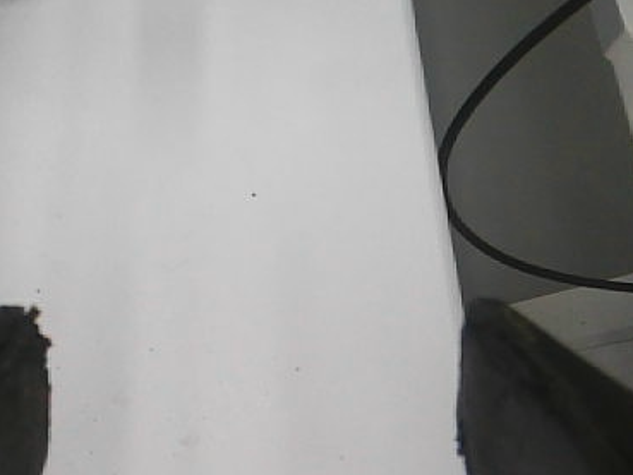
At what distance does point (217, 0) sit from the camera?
0.384 m

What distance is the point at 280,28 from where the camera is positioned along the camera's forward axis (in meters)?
0.384

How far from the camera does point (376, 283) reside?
0.341m

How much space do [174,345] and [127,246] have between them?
43 mm

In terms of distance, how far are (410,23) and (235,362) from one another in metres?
0.189

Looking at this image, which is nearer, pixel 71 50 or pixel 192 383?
pixel 192 383

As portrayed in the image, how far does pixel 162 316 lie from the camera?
316 millimetres

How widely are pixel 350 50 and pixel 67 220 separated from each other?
0.502 feet

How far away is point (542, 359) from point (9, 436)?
0.063 m

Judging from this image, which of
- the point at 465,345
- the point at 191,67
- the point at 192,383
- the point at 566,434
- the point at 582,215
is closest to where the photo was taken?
the point at 566,434

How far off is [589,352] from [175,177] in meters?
0.474

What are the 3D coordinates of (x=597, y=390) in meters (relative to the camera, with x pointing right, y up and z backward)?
(0.029, -0.016, -0.092)

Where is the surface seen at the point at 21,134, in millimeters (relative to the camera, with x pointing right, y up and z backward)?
(-121, 42, -334)

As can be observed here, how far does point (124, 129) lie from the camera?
0.345m

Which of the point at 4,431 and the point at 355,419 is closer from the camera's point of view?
the point at 4,431

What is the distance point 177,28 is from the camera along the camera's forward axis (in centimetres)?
37.2

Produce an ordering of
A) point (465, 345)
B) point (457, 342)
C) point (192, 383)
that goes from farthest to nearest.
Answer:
point (457, 342), point (192, 383), point (465, 345)

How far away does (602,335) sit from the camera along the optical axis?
2.488 ft

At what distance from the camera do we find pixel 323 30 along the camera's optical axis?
390mm

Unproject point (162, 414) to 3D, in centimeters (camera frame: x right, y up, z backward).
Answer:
(-5.5, -6.2, -30.2)

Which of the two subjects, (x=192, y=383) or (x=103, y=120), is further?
(x=103, y=120)

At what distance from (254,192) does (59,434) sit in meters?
0.120

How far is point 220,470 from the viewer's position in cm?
29.9
